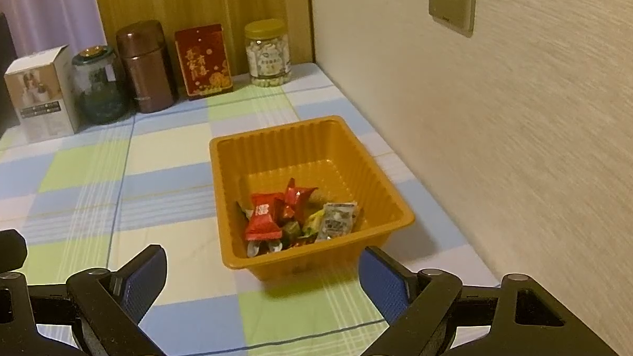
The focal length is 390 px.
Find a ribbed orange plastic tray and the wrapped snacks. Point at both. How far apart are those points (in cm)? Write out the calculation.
Ribbed orange plastic tray: at (390, 210), depth: about 45.0 cm
Wrapped snacks: at (296, 220), depth: about 49.8 cm
Gap in the image plane: about 11.2 cm
Depth gap = 49.8 - 45.0 = 4.8 cm
Straight-line distance = sqrt(gap in the image plane^2 + depth gap^2) = sqrt(11.2^2 + 4.8^2) = 12.2 cm
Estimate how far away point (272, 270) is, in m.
0.427
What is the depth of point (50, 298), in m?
0.079
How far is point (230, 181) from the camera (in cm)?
57.5
